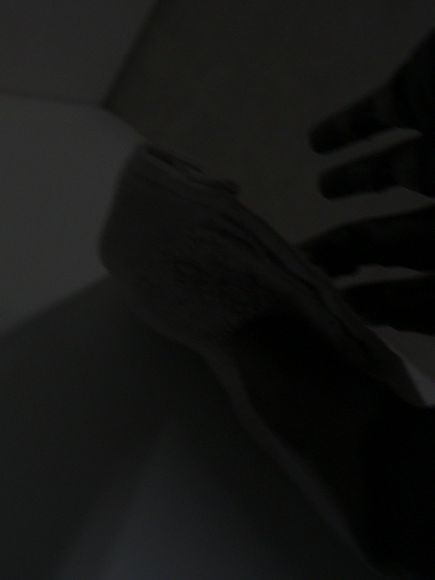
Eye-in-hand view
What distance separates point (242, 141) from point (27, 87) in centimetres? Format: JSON {"estimate_cm": 34.9}
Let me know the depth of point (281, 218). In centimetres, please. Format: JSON {"estimate_cm": 69.6}
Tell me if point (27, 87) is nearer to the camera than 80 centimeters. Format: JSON {"estimate": true}
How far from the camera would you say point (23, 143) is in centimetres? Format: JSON {"estimate_cm": 37.9}
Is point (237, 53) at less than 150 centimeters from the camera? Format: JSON {"estimate": true}
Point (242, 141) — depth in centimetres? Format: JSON {"estimate_cm": 65.8}
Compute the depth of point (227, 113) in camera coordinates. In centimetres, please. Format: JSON {"estimate_cm": 64.5}
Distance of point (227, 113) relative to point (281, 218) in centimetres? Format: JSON {"estimate_cm": 21.2}
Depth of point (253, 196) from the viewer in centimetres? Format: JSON {"estimate_cm": 69.2}
